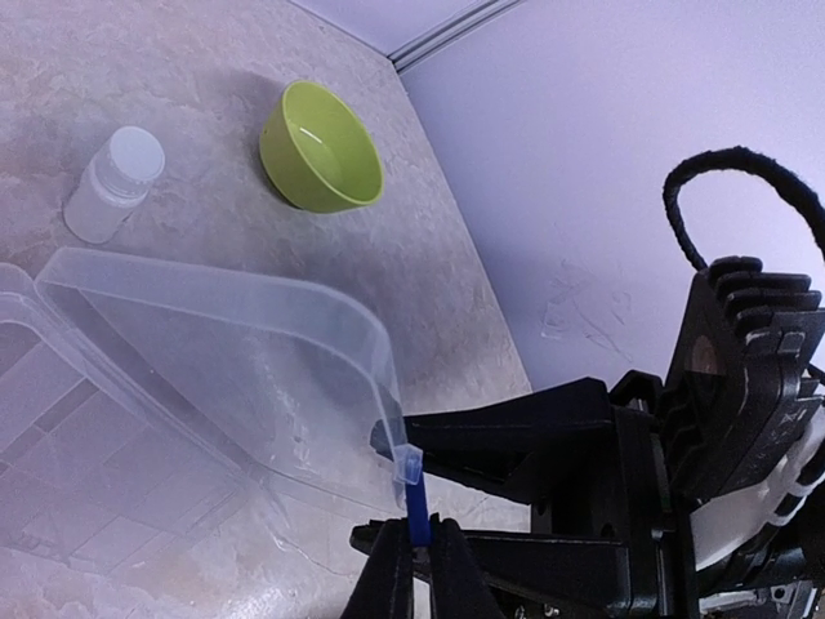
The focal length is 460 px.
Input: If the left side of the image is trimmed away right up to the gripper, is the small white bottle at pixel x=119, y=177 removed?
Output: yes
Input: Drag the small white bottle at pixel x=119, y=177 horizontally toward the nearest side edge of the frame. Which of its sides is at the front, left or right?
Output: left
